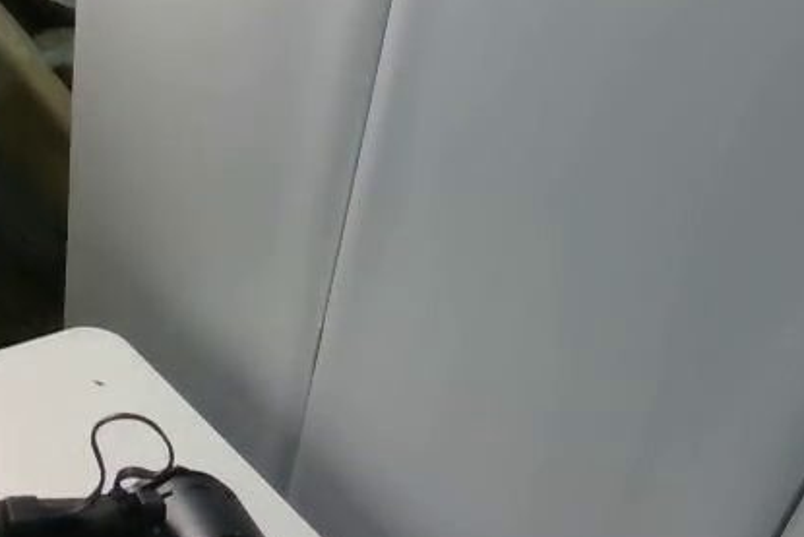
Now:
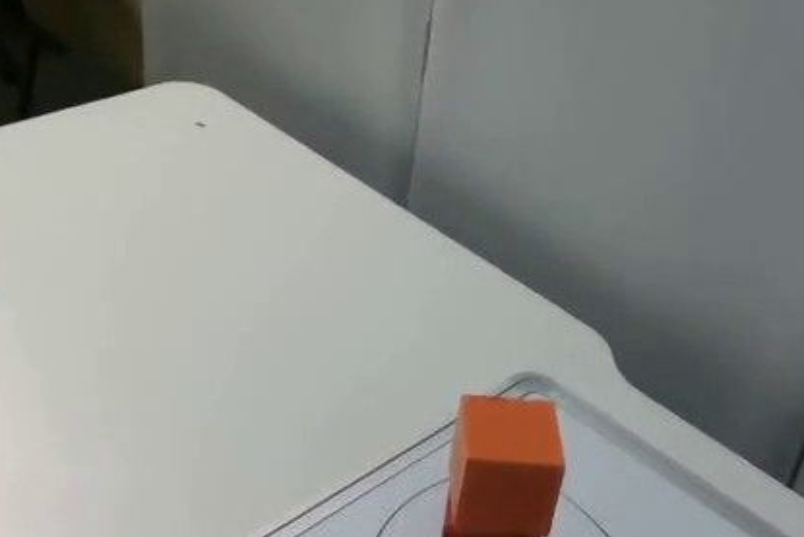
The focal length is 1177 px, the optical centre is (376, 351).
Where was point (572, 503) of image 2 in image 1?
out of view
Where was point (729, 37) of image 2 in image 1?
[572, 438]
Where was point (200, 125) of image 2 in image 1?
[98, 383]
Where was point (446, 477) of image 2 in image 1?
out of view
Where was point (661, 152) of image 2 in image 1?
[512, 510]
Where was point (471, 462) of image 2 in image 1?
out of view
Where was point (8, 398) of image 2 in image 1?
out of view
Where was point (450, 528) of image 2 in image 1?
out of view
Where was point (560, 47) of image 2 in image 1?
[430, 393]
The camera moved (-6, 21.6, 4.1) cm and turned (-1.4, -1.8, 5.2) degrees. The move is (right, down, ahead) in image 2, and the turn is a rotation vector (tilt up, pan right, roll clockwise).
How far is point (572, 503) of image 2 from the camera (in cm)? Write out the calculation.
Same point in image 1: out of view, so can't triangulate
Depth ~ 69.3 cm
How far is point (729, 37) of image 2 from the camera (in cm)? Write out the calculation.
Same point in image 1: (572, 438)
Lens distortion: small
With the camera's turn undone = (572, 438) rotated by (1.4, 1.8, -5.2) degrees = (616, 390)
Parallax in y = 390 - 37 = 353 px
Pixels from centre = 390 - 351 = 39 px
Depth = (focal length * move down - pixels from centre * move ahead) / parallax = (1177 * 21.6 - 39 * 4.1) / 353 = (25423.2 - 159.9) / 353 = 25263.3 / 353 = 71.6 cm
